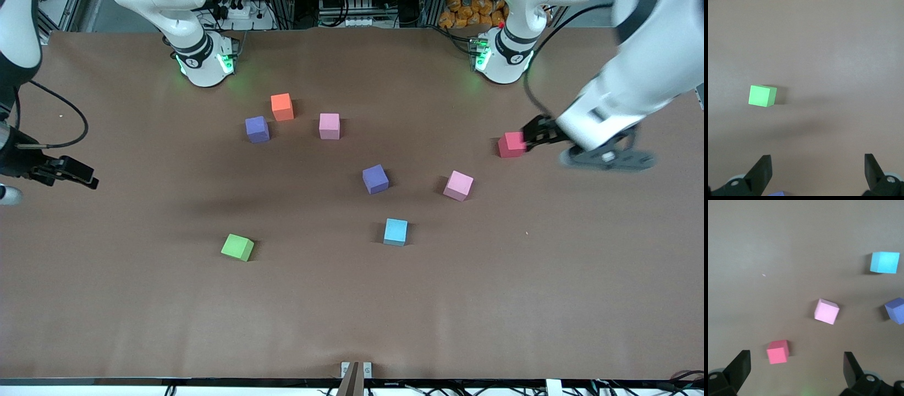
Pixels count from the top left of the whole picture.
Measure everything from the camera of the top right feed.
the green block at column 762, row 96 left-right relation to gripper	left
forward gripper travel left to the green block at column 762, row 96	316 millimeters
